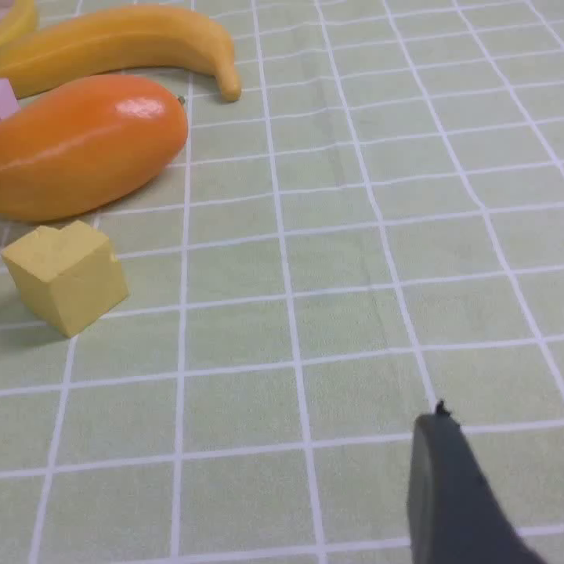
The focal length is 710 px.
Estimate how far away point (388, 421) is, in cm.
26.1
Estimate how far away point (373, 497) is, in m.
0.24
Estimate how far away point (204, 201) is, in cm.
37.2
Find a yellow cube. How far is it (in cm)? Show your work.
Location: (63, 263)
Edge pixels: (39, 226), (96, 319)
Size in the image = sqrt((96 - 39)^2 + (319 - 226)^2) = 109 px
Real size: about 4.7 cm
Distance = focal length * real size / size in the image = 710 * 4.7 / 109 = 30.6 cm
